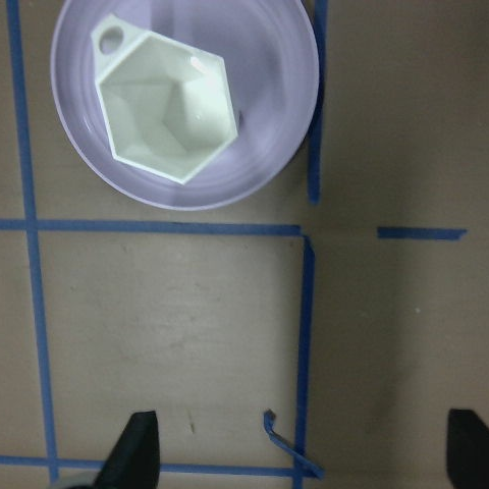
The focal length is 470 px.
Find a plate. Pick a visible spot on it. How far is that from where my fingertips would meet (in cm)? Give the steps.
Where the fingertips would meet: at (305, 415), depth ~ 16.0 cm
Plate: at (271, 132), depth ~ 37.2 cm
Forward = object depth - fingertip depth = 37.2 - 16.0 = 21.2 cm
Right of the fingertips ~ -1.1 cm
Down from the fingertips ~ -14.6 cm
Distance = sqrt(forward**2 + right**2 + down**2) = sqrt(21.2**2 + (-1.1)**2 + (-14.6)**2) = 25.8 cm
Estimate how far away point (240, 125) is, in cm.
37.3
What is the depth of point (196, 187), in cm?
38.4
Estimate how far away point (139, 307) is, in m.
0.420
